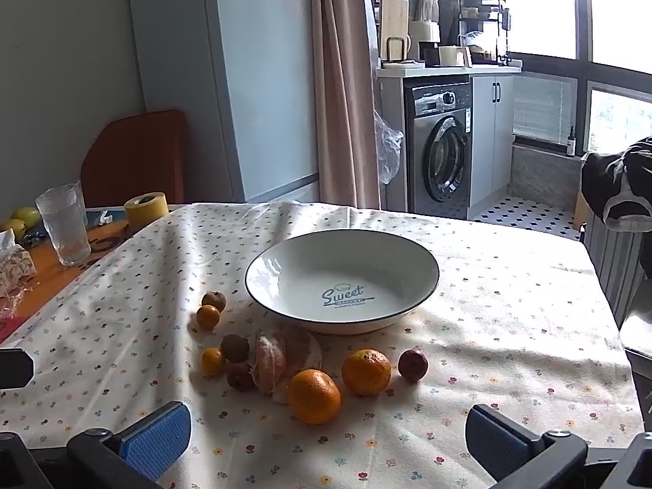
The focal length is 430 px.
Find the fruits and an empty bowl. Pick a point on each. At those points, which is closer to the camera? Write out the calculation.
Fruits: at (313, 397), depth ≈ 31.0 cm
Empty bowl: at (342, 246), depth ≈ 52.5 cm
Comparison: 31.0 < 52.5
Closer to the camera: fruits
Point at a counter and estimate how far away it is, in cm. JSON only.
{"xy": [515, 326], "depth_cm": 40.1}
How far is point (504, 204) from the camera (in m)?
2.555
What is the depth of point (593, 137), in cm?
221.7
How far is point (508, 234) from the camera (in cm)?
58.0
